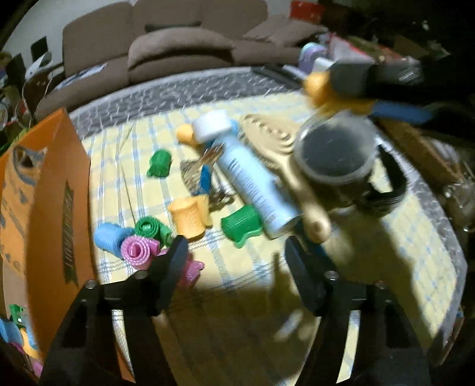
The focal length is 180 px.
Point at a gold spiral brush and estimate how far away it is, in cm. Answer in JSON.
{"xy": [273, 142], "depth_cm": 20.1}
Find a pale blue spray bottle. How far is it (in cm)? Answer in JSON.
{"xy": [249, 178], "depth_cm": 16.3}
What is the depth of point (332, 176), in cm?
14.1
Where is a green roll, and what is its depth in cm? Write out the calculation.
Pixel: (240, 226)
Endpoints: (225, 236), (259, 215)
Size in pixels = √((259 - 225)² + (236 - 215)²) = 40 px
Physical size ≈ 3.3 cm
Depth = focal length × physical size / size in pixels = 180 × 3.3 / 40 = 14.8 cm
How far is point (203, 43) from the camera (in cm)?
65.1
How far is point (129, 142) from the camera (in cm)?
22.5
